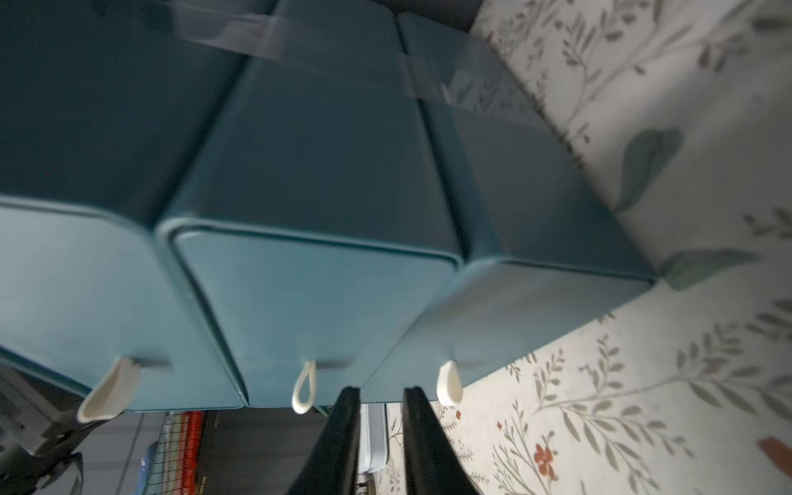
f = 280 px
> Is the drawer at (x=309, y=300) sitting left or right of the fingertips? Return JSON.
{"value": "left"}
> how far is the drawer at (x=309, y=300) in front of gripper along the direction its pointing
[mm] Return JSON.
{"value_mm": 6}
